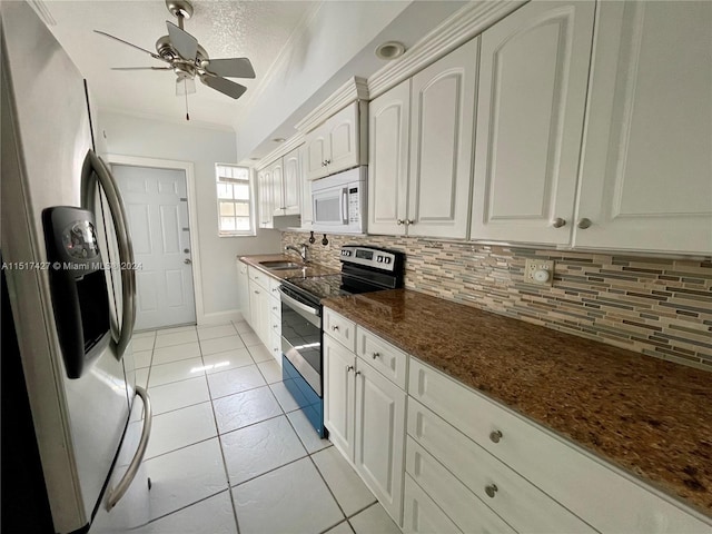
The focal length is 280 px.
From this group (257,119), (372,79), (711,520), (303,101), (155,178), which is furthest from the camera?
(155,178)

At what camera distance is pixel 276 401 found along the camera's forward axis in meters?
2.25

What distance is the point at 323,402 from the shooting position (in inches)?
70.0

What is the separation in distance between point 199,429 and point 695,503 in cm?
231

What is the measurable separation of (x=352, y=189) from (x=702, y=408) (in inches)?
67.5

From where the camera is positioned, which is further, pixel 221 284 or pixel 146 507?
pixel 221 284

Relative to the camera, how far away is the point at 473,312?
1459 millimetres

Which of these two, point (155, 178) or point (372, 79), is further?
point (155, 178)

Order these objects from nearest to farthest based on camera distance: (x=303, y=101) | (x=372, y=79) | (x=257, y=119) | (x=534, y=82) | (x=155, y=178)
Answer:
1. (x=534, y=82)
2. (x=372, y=79)
3. (x=303, y=101)
4. (x=257, y=119)
5. (x=155, y=178)

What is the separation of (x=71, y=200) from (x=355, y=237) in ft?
6.59

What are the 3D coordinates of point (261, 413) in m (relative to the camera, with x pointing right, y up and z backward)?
(-0.70, -1.09, -2.11)

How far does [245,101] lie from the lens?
301 centimetres

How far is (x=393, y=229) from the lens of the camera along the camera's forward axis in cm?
164

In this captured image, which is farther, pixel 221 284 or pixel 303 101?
pixel 221 284

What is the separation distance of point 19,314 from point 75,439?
12.0 inches

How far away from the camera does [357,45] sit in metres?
1.39

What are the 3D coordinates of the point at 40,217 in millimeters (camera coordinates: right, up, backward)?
(-622, 98, -561)

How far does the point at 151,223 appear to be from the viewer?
3.57 m

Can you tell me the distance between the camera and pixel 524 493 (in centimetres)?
75

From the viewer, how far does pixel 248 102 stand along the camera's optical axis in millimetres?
3027

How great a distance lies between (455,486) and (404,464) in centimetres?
26

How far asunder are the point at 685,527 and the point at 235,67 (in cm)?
251

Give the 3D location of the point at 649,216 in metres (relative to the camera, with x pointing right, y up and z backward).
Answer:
(0.77, 0.13, -0.75)
